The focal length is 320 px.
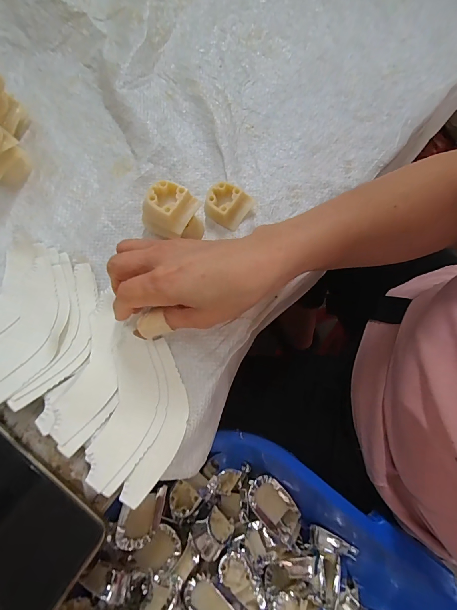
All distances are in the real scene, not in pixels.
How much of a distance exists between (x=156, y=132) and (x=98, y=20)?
192 mm

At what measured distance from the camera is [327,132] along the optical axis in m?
0.336

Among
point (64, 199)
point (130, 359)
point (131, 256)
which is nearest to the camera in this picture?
point (131, 256)

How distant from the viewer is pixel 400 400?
290 mm

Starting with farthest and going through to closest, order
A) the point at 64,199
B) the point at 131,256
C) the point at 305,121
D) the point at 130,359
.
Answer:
the point at 305,121 → the point at 64,199 → the point at 130,359 → the point at 131,256

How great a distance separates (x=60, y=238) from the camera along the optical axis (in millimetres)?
293

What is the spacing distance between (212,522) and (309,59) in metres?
0.527

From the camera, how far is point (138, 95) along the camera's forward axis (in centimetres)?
33.2

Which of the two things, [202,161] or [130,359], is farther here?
[202,161]

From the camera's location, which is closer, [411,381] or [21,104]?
[411,381]

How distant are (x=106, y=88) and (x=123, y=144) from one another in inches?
2.89

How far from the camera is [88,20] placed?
1.174 ft

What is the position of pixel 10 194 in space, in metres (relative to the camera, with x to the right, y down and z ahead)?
(-0.218, -0.112, 0.310)

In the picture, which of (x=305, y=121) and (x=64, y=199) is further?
(x=305, y=121)

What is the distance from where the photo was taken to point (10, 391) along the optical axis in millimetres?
244

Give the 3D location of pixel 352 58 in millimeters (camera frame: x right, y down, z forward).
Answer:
(148, -298, 369)

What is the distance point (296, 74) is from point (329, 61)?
4.8 cm

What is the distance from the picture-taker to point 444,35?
0.389 meters

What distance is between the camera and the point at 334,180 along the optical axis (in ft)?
1.045

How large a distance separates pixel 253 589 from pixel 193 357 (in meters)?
0.237

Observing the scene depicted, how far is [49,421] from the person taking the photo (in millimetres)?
243

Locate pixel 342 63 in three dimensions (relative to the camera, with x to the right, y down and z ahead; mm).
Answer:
(136, -292, 369)

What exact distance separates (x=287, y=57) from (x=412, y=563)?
0.558 meters
